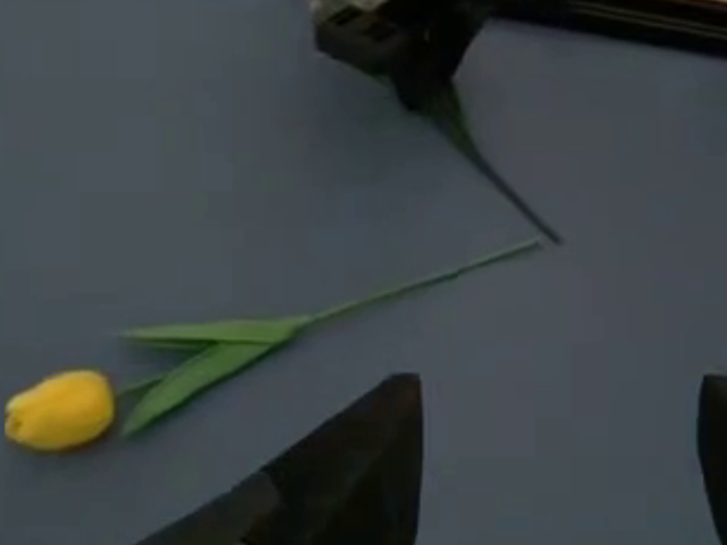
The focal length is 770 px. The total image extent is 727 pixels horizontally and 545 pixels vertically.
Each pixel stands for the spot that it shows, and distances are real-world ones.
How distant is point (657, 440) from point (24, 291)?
0.372 m

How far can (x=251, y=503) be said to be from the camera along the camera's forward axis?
0.232 ft

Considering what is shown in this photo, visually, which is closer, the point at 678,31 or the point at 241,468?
the point at 241,468

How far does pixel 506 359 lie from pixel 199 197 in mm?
230

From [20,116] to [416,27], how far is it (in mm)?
279

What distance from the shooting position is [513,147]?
0.580m

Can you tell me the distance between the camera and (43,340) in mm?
452

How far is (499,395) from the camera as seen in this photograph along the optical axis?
43.7 centimetres

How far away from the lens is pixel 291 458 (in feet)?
0.263

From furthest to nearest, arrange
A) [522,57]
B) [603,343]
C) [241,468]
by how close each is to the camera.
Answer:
1. [522,57]
2. [603,343]
3. [241,468]

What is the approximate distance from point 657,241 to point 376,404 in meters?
0.475

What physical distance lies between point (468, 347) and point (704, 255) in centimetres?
19.6

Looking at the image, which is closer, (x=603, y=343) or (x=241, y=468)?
(x=241, y=468)

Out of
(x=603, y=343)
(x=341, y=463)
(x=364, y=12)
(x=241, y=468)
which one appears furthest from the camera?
(x=364, y=12)

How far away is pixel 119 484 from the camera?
0.398 m

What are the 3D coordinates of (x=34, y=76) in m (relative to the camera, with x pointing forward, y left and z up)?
(0.599, 0.232, 0.141)

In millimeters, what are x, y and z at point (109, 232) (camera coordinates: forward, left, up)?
(506, 153, 25)

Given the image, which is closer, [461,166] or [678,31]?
[461,166]

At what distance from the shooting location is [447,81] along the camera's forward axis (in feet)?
1.941

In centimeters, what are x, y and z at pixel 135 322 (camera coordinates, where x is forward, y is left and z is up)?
(46.2, 12.6, -2.8)

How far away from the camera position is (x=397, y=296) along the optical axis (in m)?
0.482

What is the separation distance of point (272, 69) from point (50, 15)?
0.179 metres

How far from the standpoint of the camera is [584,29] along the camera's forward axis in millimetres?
691
